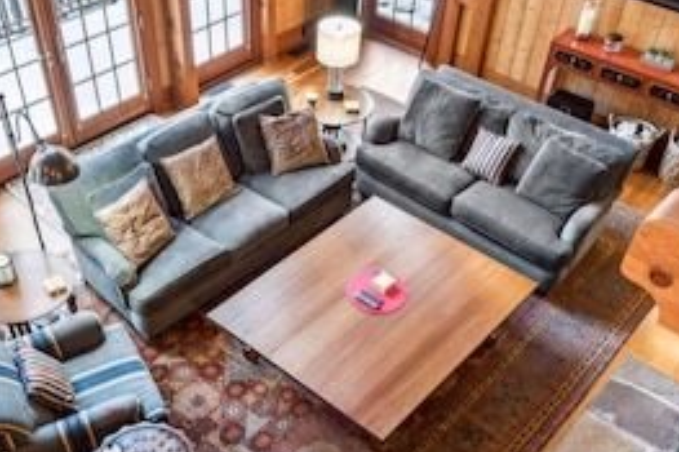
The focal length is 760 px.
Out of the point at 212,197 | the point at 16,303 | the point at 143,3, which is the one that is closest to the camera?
the point at 16,303

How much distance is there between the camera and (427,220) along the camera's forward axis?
5.16m

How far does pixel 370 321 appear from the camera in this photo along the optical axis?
4.07 meters

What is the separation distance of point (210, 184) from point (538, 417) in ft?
7.80

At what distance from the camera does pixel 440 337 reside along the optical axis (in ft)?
13.1

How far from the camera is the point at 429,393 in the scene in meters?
3.67

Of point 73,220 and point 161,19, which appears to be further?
point 161,19

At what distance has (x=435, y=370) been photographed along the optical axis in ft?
12.5

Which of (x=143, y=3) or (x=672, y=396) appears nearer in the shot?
(x=672, y=396)

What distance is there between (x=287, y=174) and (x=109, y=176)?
1185 millimetres

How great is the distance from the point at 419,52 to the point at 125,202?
3.87m

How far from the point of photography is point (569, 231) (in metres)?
4.67

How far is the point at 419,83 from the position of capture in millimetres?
5437

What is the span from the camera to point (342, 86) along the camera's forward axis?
6369 mm

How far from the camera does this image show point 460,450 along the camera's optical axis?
153 inches

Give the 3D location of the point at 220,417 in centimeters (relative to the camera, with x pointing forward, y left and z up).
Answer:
(397, 65, -104)

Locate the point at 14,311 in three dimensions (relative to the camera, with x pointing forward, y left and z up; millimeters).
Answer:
(3898, 1726, -458)

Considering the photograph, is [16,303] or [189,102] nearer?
[16,303]

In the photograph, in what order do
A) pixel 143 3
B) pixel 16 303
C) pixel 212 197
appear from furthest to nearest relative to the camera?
pixel 143 3 > pixel 212 197 > pixel 16 303

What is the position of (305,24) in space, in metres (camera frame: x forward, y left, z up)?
(7.33, 0.33, 1.84)

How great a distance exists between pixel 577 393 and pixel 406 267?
47.0 inches

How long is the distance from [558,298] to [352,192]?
62.1 inches

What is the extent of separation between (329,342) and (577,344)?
161cm
